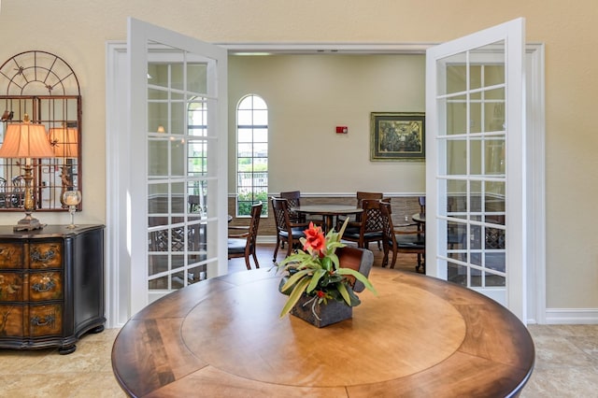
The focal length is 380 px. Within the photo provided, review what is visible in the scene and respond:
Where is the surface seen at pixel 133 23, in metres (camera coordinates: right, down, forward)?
(-1.06, -1.12, 2.46)

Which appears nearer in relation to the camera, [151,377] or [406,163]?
[151,377]

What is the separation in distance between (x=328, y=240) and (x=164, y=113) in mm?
1939

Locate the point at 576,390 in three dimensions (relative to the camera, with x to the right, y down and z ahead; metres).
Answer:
(1.62, 1.12, 2.24)

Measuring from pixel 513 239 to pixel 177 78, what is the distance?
259 cm

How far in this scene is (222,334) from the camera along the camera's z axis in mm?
1143

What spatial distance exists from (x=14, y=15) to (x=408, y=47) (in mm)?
3207

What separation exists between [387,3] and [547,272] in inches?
102

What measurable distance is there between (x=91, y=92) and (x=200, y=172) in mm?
1145

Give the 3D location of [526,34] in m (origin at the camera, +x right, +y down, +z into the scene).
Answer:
(1.86, -1.35, 3.14)

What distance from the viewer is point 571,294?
10.5 ft

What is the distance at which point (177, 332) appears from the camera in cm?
116

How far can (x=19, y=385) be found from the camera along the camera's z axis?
7.63ft

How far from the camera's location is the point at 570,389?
2260mm

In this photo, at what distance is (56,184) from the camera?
3.13m

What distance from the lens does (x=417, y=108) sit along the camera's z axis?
743cm

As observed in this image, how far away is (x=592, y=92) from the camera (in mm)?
3154

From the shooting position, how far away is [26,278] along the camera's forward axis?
8.70ft

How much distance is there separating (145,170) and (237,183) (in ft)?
16.1

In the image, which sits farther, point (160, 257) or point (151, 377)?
point (160, 257)

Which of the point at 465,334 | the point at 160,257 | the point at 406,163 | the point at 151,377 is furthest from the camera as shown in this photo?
the point at 406,163

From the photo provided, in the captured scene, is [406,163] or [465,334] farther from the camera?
[406,163]

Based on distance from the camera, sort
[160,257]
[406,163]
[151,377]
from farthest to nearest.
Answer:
[406,163]
[160,257]
[151,377]
